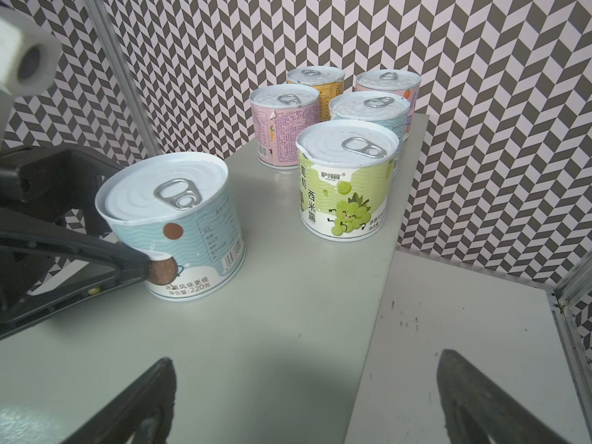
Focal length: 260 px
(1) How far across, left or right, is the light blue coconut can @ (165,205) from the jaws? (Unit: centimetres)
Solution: 7.0 cm left
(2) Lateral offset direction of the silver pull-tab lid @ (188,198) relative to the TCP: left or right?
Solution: left
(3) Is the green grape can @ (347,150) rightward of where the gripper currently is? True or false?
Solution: true
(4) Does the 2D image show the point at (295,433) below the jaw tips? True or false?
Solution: true
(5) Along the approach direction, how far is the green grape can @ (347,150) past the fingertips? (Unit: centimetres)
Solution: 12.0 cm
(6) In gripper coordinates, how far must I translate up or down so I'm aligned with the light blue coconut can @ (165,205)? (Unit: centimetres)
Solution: 2.9 cm up
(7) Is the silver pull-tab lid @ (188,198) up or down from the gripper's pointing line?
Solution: up
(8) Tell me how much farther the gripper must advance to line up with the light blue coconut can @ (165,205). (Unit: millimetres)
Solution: 75 mm
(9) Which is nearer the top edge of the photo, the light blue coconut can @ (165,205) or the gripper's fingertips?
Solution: the light blue coconut can @ (165,205)
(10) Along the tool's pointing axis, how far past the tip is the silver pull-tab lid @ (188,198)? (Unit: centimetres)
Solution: 8.2 cm
